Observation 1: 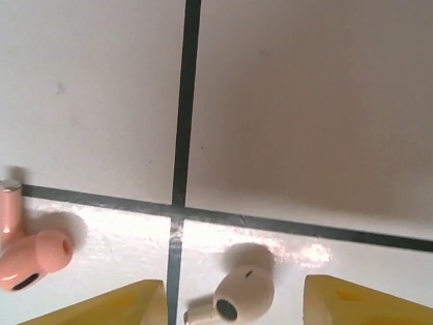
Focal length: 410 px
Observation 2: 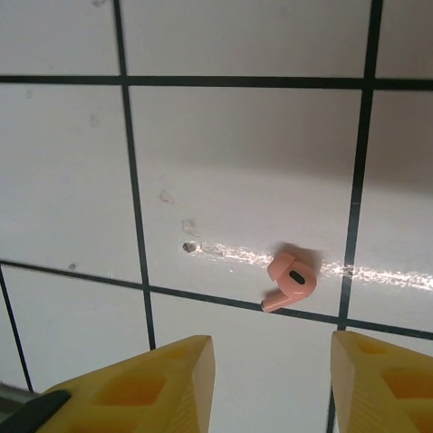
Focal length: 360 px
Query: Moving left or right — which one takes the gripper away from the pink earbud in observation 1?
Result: right
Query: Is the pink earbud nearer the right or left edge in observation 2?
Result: right
